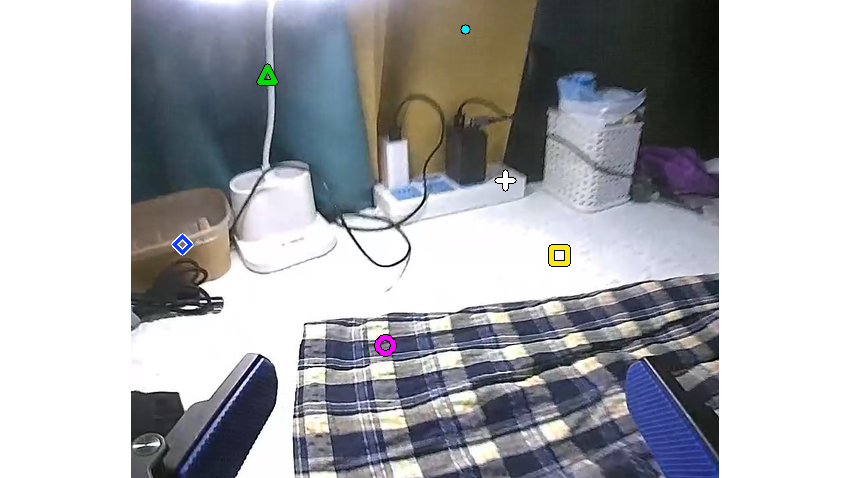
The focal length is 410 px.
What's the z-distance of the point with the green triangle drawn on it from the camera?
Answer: 336 millimetres
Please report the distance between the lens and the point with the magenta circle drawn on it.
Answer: 296 millimetres
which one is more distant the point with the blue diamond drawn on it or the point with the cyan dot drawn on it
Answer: the point with the cyan dot drawn on it
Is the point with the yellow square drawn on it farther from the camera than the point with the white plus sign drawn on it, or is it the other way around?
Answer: the point with the white plus sign drawn on it
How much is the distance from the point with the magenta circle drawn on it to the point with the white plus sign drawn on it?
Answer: 297 millimetres
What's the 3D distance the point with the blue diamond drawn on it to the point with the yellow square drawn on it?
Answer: 370 millimetres
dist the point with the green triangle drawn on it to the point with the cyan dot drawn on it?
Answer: 223 millimetres
